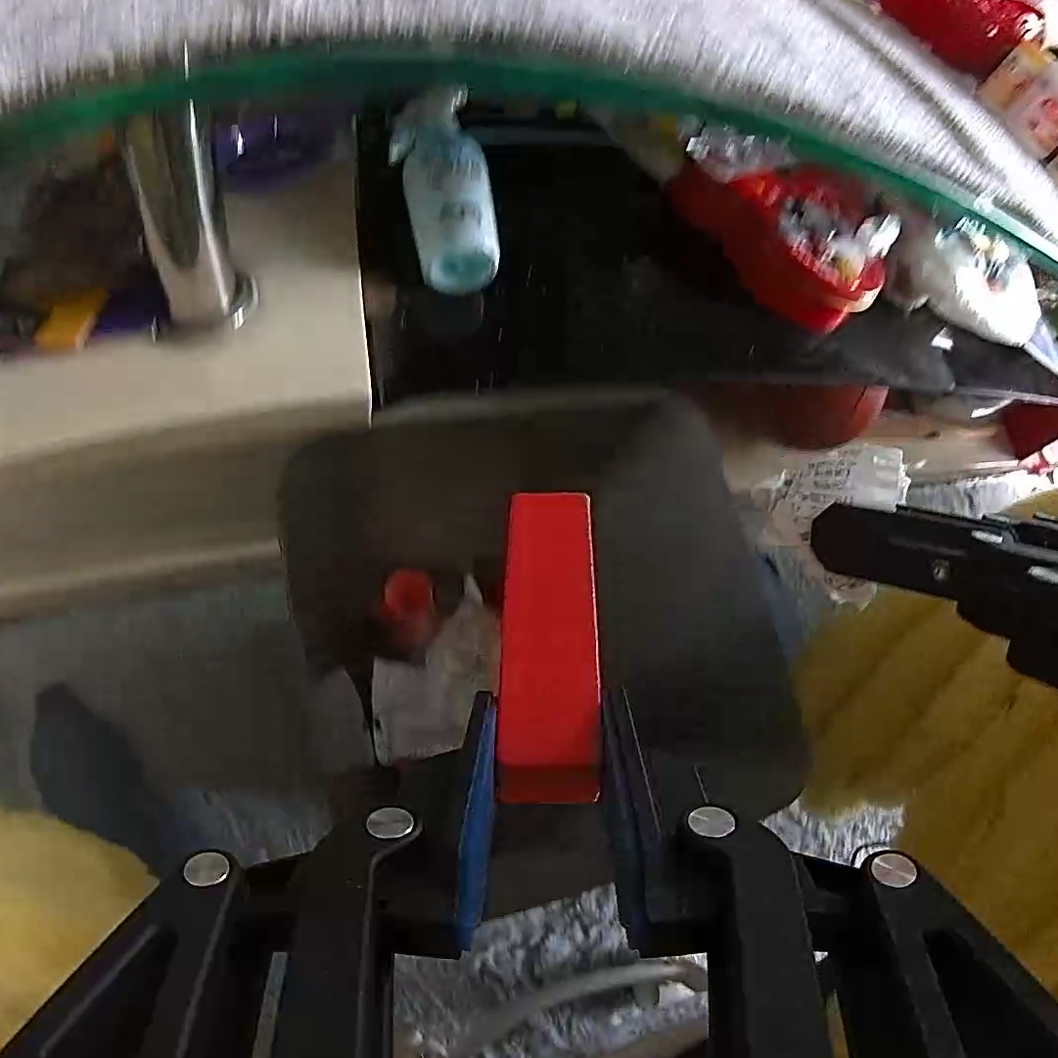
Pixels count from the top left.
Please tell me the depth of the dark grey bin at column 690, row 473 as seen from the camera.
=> 26.3 centimeters.
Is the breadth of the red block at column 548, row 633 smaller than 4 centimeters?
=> Yep.
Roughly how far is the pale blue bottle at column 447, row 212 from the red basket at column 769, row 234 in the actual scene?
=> 19.5 centimeters.
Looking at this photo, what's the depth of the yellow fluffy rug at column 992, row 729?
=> 22.0 centimeters.
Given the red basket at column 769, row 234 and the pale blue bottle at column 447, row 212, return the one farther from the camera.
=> The red basket.
